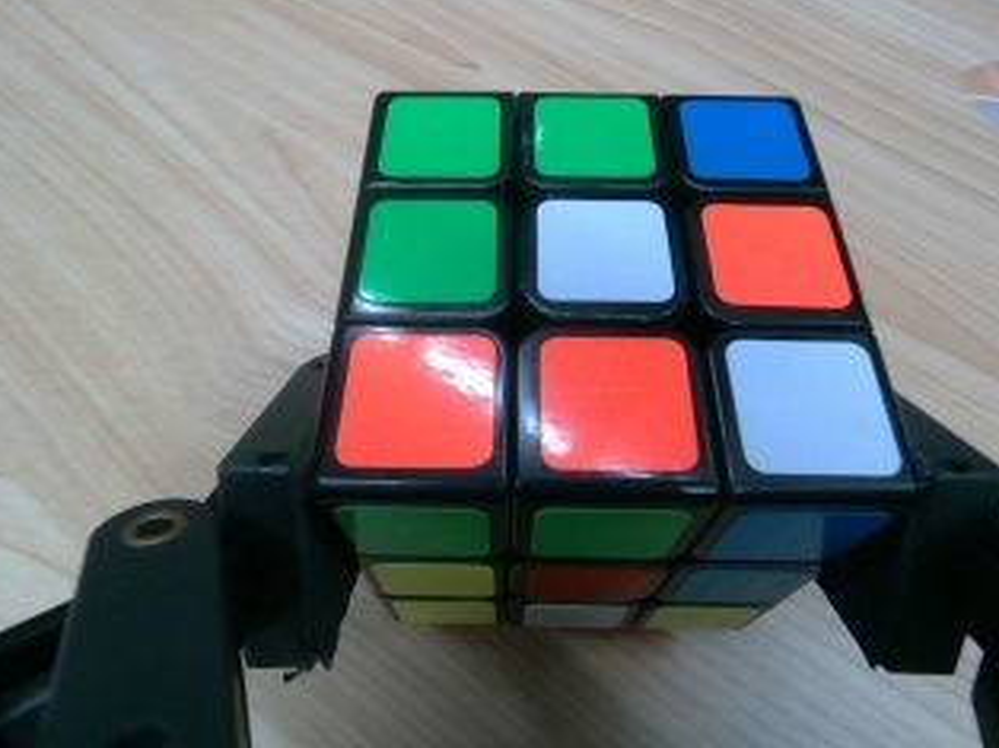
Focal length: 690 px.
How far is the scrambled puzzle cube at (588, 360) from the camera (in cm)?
7.3
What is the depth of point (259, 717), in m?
0.108
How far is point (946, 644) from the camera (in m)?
0.074
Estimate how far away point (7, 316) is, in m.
0.143
